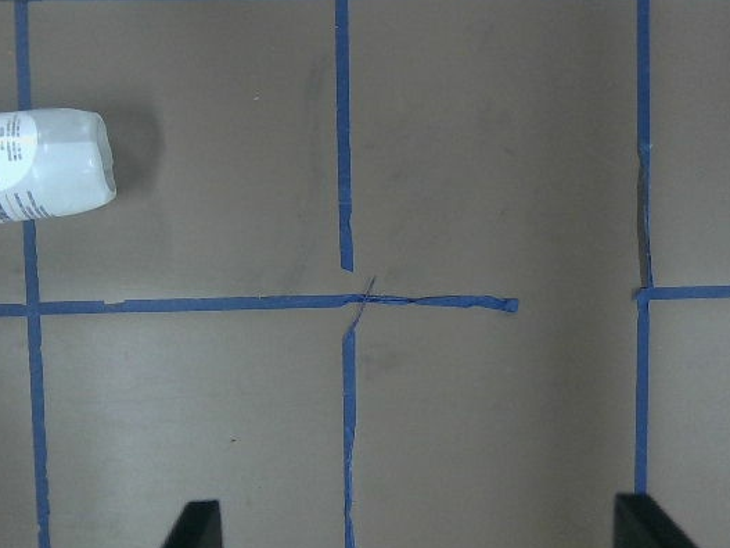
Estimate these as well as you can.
- Give me the range from the camera to the spot at (576, 536). (Unit: cm) Digits only.
= 52.8
- Give me the range from the camera to the spot at (33, 242). (Unit: cm) Digits only.
= 49.5
- Give me the range from the camera to the spot at (727, 125). (Unit: cm) Digits only.
= 51.2
- Give me the range from the camera to the spot at (496, 268). (Unit: cm) Digits only.
= 51.1
